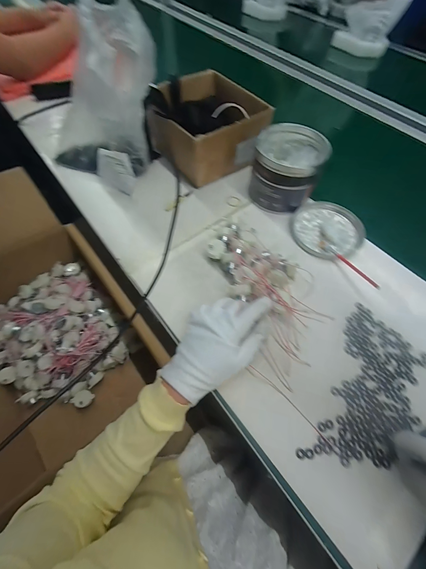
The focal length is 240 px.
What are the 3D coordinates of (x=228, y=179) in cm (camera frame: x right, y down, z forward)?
(3.2, -22.2, 50.2)

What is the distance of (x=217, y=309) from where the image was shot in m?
0.327

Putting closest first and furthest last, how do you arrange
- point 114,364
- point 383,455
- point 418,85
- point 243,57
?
point 383,455 → point 114,364 → point 418,85 → point 243,57

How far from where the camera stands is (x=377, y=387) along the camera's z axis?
1.040 feet

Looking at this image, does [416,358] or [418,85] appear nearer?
[416,358]

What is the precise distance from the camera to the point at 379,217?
1.528 m

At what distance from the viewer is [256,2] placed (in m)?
1.006

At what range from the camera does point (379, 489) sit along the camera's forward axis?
0.267 m

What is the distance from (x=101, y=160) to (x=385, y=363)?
60.6cm

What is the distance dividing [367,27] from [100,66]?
0.984 metres

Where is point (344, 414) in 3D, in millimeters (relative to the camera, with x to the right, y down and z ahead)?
(168, 166, 303)

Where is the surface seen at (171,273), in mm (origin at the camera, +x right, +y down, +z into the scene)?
(-70, -18, 397)

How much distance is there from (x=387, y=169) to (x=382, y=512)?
70.67 inches

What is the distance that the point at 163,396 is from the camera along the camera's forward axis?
11.12 inches

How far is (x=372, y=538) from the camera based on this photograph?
0.248 metres

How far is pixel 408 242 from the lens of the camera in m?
1.279

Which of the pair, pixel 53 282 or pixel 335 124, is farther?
pixel 335 124

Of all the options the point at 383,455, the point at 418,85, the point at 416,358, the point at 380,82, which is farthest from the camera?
the point at 380,82

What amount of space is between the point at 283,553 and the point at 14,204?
0.761 m

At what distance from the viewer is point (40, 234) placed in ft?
1.898

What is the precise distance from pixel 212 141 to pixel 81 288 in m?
0.436

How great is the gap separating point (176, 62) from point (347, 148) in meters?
1.251

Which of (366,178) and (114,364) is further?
(366,178)
